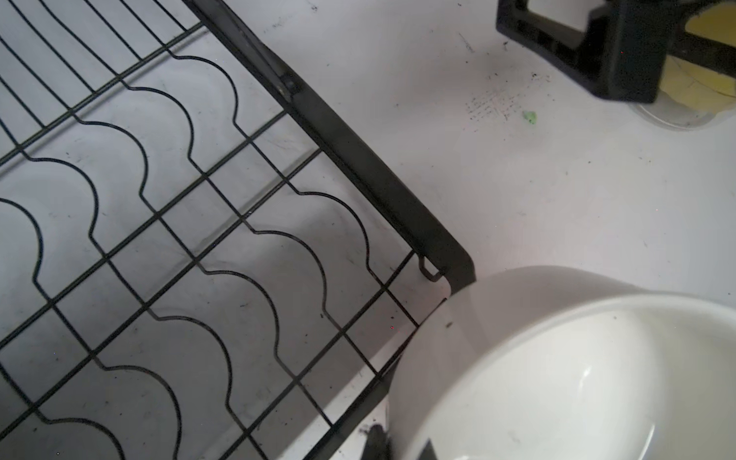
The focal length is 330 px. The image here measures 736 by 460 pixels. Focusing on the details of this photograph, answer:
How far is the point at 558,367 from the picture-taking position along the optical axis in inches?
4.26

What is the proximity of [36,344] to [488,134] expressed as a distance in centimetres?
31.5

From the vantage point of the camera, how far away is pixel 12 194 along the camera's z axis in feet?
0.727

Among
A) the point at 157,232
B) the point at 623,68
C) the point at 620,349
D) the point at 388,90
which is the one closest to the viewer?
the point at 623,68

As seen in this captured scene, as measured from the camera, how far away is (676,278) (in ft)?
0.751

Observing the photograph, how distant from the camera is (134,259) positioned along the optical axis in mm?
211

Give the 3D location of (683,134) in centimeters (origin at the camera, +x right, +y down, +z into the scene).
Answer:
(26.6, -7.5, 26.2)

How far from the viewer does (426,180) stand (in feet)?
0.817

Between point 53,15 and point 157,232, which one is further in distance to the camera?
point 53,15

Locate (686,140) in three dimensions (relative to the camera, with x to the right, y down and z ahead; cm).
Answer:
(26.8, -7.0, 26.1)

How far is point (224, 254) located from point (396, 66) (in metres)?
0.188

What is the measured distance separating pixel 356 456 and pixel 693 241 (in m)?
0.289

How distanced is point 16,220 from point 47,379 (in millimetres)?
92

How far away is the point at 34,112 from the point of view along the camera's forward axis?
232mm

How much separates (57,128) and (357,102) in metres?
0.192

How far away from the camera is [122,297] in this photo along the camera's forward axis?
205mm

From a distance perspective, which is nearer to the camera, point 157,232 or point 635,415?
point 635,415

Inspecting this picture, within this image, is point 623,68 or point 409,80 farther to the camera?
point 409,80

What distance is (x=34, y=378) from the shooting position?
19.6cm

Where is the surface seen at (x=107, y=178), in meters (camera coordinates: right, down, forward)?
(-0.160, -0.029, 0.223)

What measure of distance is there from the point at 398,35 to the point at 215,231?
0.205 metres

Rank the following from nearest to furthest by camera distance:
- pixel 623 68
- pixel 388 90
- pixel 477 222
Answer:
pixel 623 68 < pixel 477 222 < pixel 388 90

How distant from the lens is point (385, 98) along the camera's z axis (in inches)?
10.51
